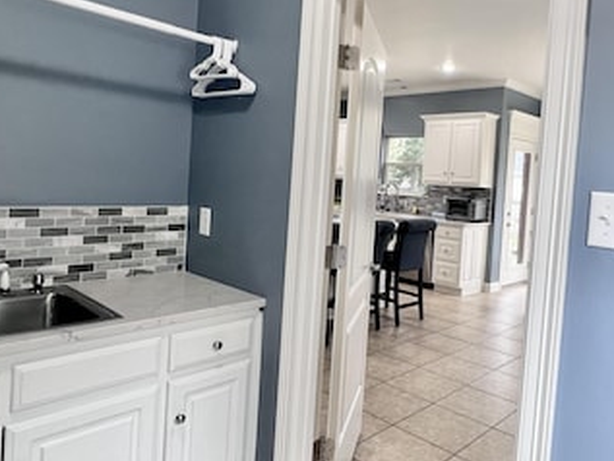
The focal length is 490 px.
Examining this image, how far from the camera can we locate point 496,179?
5.84 meters

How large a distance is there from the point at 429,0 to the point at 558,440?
3144 mm

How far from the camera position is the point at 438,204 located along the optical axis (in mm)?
6519

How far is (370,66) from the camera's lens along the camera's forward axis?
6.88 feet

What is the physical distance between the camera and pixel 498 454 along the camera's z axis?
2.51 meters

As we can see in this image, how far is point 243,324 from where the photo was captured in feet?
6.38

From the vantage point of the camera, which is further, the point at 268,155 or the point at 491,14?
the point at 491,14

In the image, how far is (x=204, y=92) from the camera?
221 cm

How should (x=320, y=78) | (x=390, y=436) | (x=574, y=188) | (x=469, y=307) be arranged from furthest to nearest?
(x=469, y=307) > (x=390, y=436) > (x=320, y=78) > (x=574, y=188)

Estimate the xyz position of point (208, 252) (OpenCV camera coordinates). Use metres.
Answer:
(-0.42, 0.09, 2.28)

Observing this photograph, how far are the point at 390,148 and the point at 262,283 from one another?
18.3 feet

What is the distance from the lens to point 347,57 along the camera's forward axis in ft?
5.80

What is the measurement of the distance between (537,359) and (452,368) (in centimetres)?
260

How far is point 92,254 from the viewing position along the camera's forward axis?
7.17 ft

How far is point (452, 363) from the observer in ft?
12.1

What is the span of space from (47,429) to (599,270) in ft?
5.10

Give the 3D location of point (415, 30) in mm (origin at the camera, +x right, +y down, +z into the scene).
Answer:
(966, -1760, 4061)

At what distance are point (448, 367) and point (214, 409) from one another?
2.24 meters

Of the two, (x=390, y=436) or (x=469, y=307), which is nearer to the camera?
(x=390, y=436)

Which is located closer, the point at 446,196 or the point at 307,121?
the point at 307,121

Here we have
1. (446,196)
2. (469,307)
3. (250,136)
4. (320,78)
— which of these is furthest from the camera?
(446,196)

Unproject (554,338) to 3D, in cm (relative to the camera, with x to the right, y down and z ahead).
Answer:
(59, 25, 110)

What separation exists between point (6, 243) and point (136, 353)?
2.42 ft
